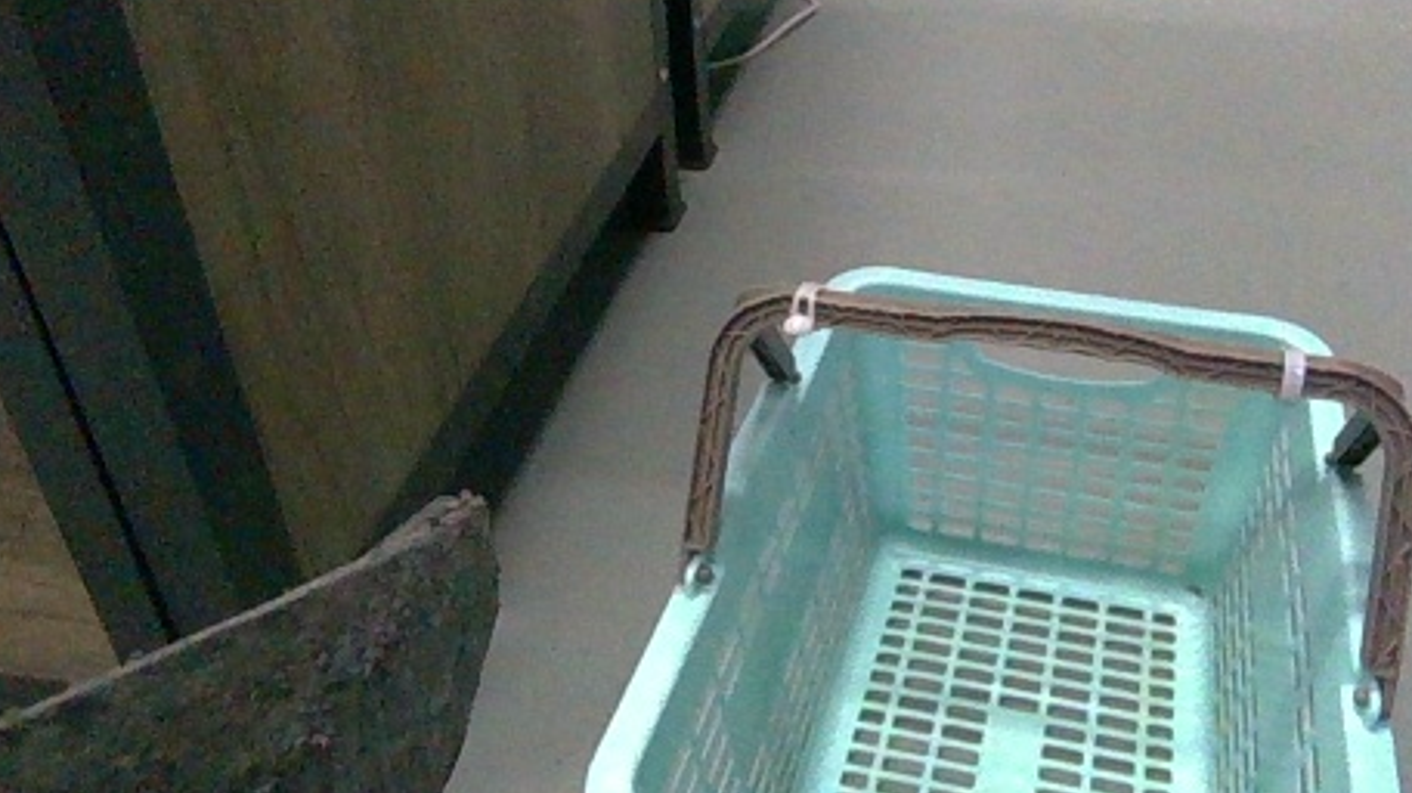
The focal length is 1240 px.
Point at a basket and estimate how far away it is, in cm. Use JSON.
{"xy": [1007, 701], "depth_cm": 70.4}
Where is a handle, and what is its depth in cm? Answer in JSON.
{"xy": [1345, 382], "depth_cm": 46.0}
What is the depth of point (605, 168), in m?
1.001
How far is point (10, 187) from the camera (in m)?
0.430
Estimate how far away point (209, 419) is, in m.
0.498
